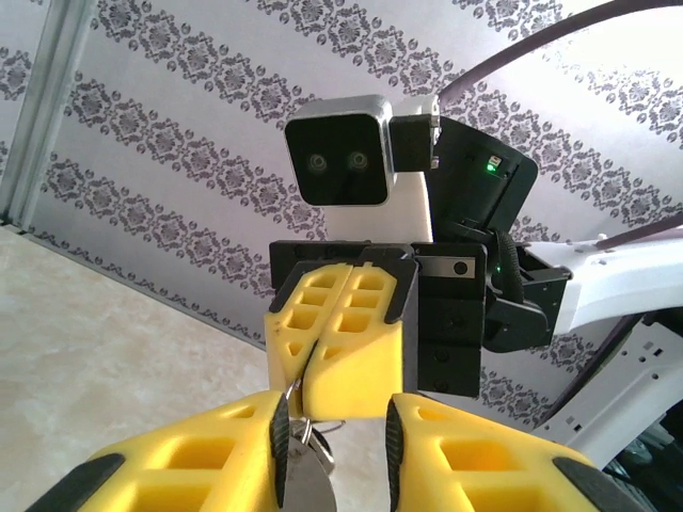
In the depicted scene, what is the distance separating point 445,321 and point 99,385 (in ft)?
1.35

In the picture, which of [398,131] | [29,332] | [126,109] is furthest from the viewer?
[126,109]

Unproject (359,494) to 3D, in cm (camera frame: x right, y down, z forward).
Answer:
(2.9, 27.7, 49.2)

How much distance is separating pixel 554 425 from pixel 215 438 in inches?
18.73

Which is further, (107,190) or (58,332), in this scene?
(107,190)

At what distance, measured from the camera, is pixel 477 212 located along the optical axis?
0.823 feet

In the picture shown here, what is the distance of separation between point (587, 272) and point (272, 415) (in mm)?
289

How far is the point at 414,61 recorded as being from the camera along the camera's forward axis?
0.61 metres

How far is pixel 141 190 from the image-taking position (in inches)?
26.53

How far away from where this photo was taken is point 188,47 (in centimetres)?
60.5

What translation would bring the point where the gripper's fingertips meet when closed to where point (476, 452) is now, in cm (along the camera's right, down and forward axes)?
(2.4, 0.0, -2.1)

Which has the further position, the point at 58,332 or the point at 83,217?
the point at 83,217

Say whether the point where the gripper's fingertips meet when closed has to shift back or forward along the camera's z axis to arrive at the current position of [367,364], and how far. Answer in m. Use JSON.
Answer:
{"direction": "forward", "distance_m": 0.038}

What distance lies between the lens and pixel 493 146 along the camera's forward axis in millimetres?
235

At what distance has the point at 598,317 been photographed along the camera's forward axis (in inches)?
12.17

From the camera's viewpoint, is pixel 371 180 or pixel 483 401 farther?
pixel 483 401

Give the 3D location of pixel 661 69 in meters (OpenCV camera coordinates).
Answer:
(0.478, -0.277, 0.608)

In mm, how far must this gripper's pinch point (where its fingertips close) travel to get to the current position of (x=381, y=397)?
45

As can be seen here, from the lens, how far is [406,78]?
0.61 meters

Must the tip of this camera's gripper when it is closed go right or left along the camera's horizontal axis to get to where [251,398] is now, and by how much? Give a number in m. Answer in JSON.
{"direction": "left", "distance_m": 0.018}

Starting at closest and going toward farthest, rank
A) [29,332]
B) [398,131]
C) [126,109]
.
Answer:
[398,131]
[29,332]
[126,109]

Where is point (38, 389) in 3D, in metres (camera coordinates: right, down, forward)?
(-0.291, 0.128, 0.408)

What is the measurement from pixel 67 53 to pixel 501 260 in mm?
662

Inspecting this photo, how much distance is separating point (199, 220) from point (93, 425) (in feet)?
1.19

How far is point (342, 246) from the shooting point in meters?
0.19

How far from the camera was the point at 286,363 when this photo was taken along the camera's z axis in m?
0.13

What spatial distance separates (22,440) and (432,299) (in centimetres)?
38.3
